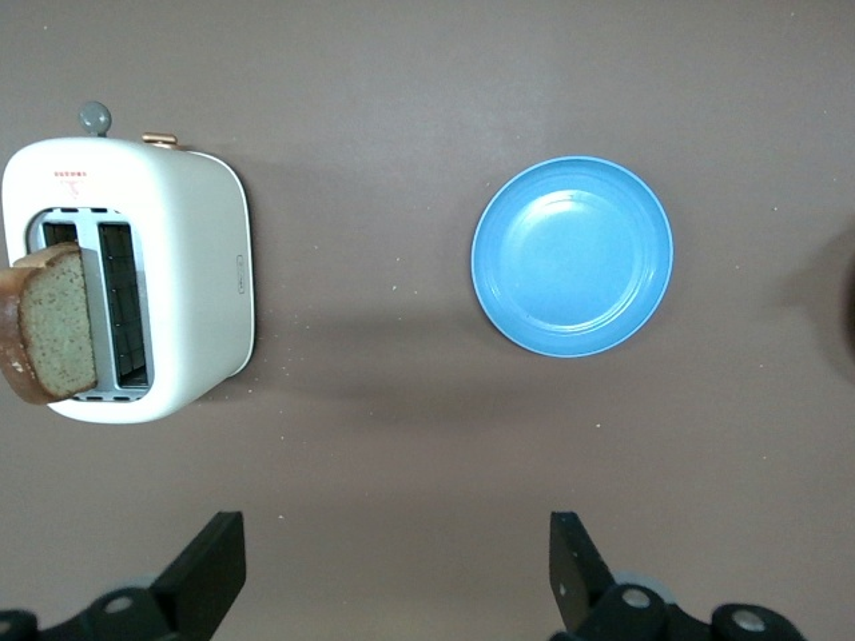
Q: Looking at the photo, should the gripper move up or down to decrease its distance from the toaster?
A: up
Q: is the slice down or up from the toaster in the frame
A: down
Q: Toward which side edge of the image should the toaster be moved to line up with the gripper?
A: right
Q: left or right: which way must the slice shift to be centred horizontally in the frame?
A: right
